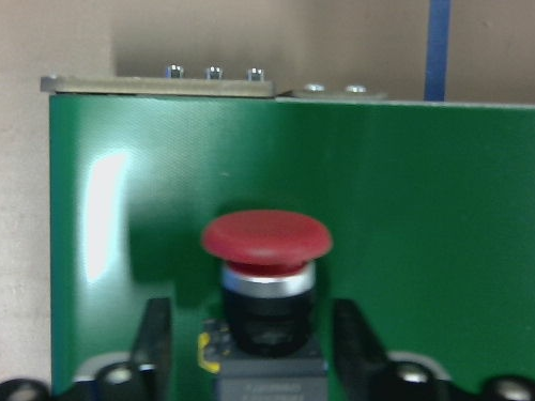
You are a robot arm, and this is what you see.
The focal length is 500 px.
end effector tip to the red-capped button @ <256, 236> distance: 3.1 cm
